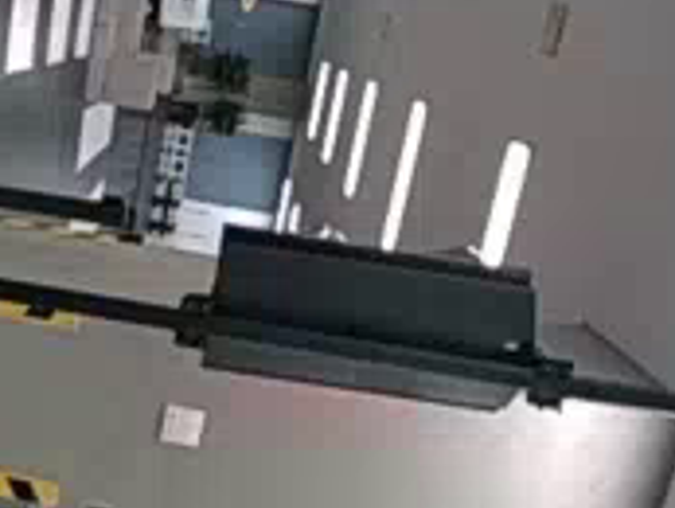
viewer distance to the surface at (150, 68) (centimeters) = 732.2
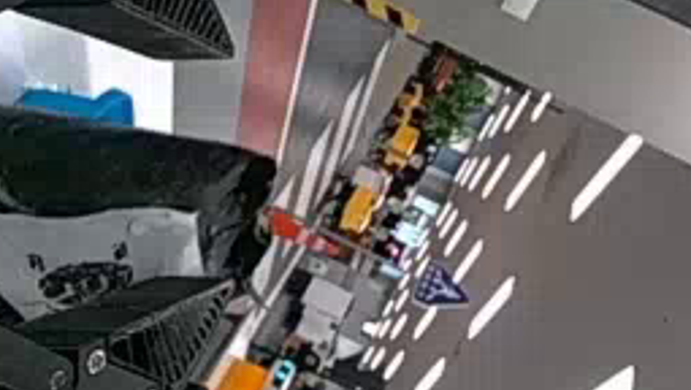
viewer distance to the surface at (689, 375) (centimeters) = 267.4
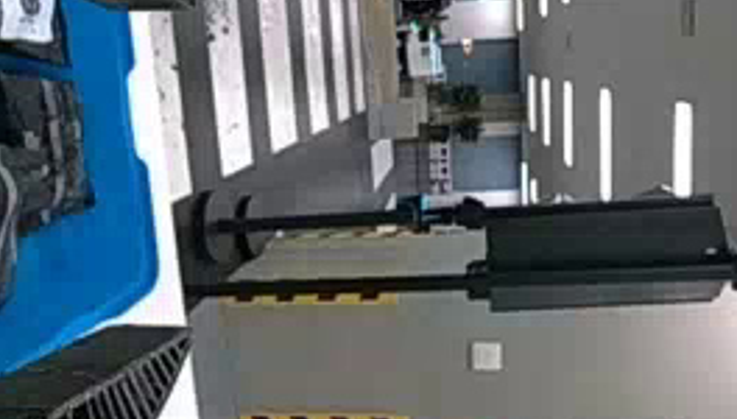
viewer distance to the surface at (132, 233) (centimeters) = 56.5
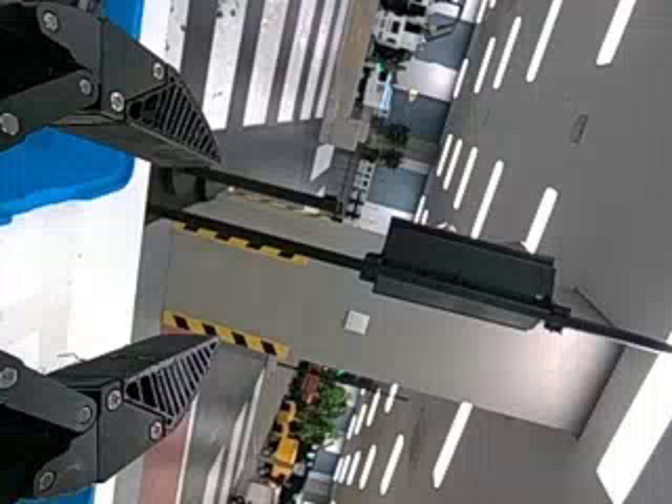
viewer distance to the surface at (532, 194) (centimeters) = 480.1
